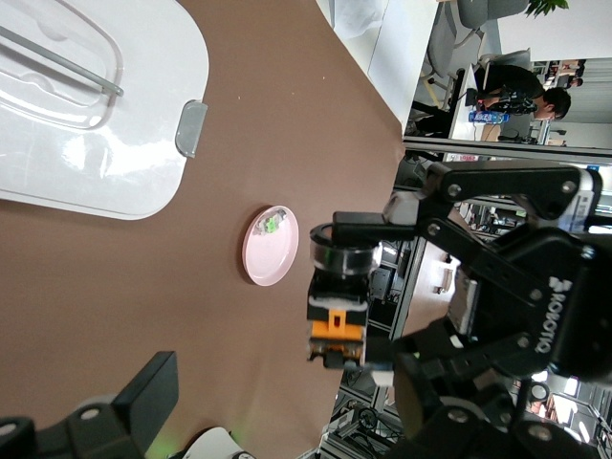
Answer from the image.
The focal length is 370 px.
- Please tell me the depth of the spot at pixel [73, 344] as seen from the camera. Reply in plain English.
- I'd estimate 510 millimetres.
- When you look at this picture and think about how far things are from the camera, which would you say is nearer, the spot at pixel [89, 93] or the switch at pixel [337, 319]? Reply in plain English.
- It's the switch at pixel [337, 319].
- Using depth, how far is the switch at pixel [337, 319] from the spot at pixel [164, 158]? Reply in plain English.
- Around 273 millimetres, point to point.
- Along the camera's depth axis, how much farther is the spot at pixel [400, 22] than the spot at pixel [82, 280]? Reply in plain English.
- I'd say 651 millimetres.
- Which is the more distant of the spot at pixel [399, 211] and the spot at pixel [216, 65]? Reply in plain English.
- The spot at pixel [216, 65] is the more distant one.
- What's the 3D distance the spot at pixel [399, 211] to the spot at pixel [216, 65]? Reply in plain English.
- The distance is about 517 millimetres.
